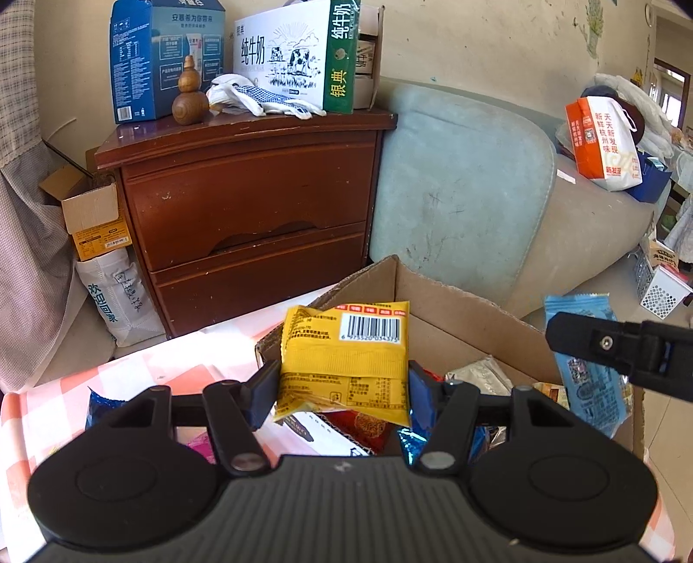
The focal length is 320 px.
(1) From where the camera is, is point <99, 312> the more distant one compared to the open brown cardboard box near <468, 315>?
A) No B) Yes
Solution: B) Yes
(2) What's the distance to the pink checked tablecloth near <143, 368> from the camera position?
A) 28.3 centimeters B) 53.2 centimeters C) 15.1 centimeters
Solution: A) 28.3 centimeters
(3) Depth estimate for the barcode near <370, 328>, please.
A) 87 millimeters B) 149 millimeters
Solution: B) 149 millimeters
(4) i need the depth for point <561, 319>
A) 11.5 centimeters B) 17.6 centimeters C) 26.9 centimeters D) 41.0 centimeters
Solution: A) 11.5 centimeters
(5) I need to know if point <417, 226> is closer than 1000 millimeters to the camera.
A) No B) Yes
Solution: B) Yes
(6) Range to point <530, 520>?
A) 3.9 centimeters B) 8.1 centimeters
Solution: A) 3.9 centimeters
